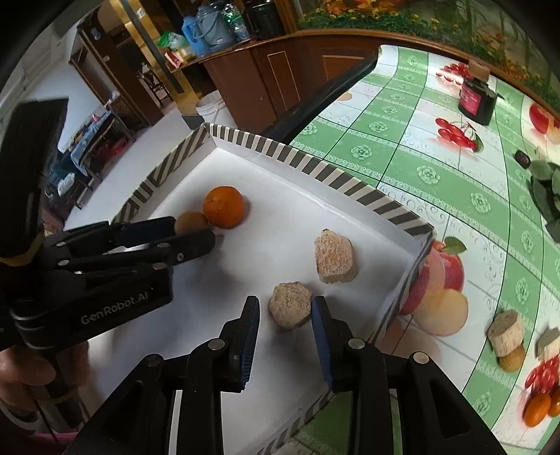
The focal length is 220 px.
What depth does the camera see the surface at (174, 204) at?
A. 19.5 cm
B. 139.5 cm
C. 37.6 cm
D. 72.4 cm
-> A.
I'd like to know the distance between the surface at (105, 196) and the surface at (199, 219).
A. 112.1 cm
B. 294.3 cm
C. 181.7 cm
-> B.
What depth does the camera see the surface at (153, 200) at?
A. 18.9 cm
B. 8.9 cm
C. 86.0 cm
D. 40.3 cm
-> A.
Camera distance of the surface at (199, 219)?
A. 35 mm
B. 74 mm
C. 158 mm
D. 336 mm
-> C.
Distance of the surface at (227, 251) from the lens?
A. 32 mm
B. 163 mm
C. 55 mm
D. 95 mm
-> B.
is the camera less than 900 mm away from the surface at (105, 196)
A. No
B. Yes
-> A.
